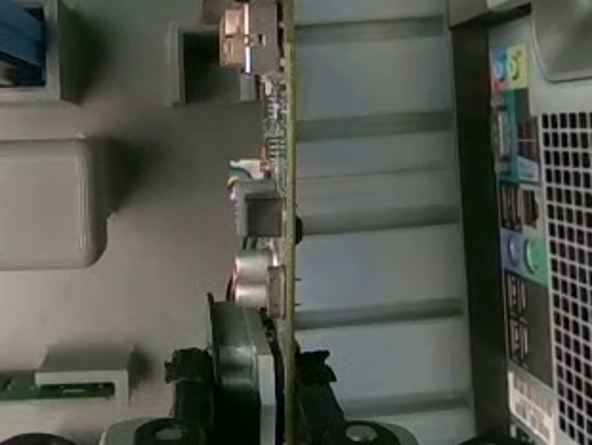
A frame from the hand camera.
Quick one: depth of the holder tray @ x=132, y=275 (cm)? 30.7
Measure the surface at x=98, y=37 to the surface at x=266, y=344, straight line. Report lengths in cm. 19.2
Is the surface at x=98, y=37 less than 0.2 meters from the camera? No.
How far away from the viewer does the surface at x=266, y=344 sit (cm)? 14.6
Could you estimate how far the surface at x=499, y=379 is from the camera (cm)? 31.9
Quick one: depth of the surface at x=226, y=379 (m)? 0.142
